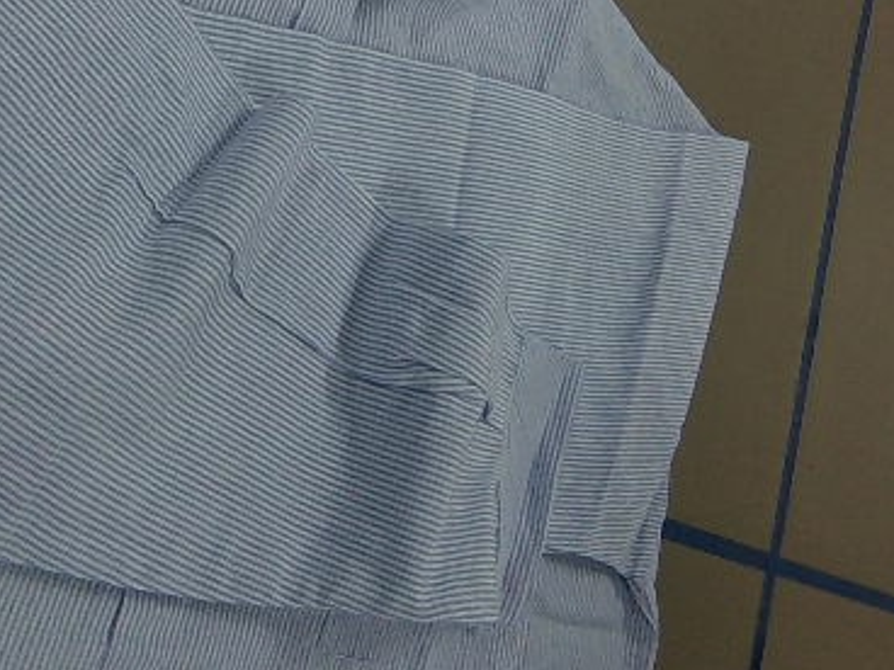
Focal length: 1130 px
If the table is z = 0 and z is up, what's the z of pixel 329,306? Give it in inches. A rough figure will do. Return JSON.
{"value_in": 0}
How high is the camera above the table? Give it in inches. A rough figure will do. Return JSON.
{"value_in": 13}
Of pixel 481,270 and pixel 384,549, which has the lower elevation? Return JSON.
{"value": "pixel 384,549"}
